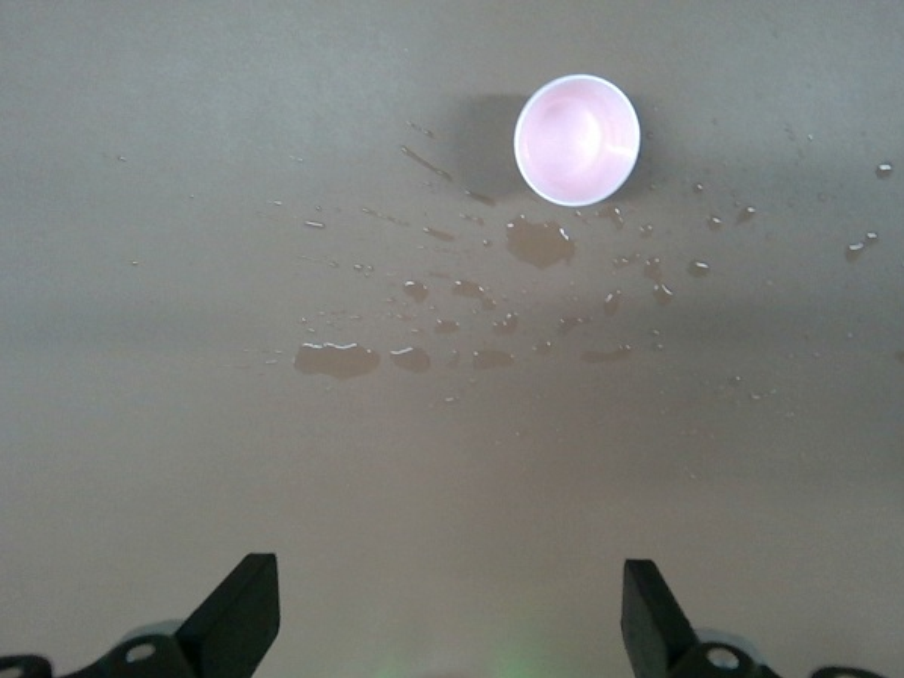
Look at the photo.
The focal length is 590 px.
to get to the cup at pixel [575, 138], which way does the gripper go and how far on each axis
Answer in a sentence.
Head 0.074 m to the right, 0.209 m up and 0.288 m forward.
